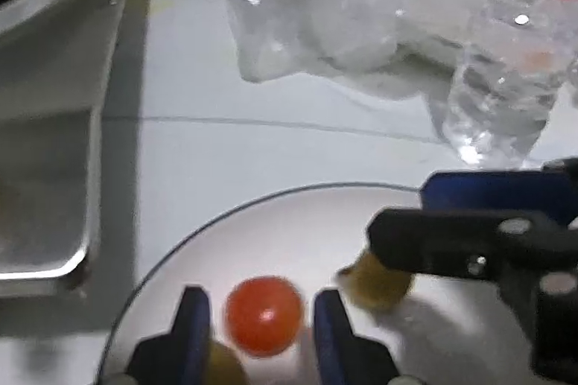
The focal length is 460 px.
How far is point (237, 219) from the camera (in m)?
0.168
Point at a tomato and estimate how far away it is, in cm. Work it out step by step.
Position in the image: (266, 304)
Edges: (264, 277), (264, 356)
Span in the image = 356 - 277 = 79 px
Real span ≈ 2.6 cm
Depth = focal length · real span / span in the image = 460 · 2.6 / 79 = 15.1 cm
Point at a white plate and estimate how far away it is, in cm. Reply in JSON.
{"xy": [452, 334], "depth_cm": 15.9}
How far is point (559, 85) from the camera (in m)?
0.204
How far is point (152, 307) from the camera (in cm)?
14.2
